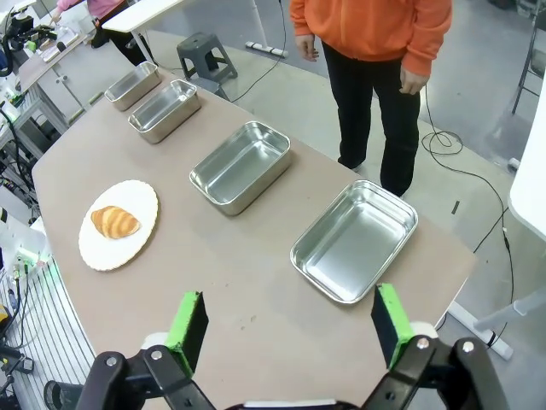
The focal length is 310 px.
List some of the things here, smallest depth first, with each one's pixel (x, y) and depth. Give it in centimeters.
1. white table: [270, 334]; 44.4 cm
2. white table: [527, 194]; 45.3 cm
3. rectangular metal tray: [350, 247]; 48.9 cm
4. croissant: [113, 222]; 58.0 cm
5. white plate: [100, 253]; 58.9 cm
6. rectangular metal tray: [241, 167]; 62.4 cm
7. rectangular metal tray: [161, 114]; 79.2 cm
8. rectangular metal tray: [126, 91]; 82.3 cm
9. white table: [133, 20]; 135.4 cm
10. gray plastic stool: [215, 88]; 163.1 cm
11. gray plastic stool: [198, 48]; 197.2 cm

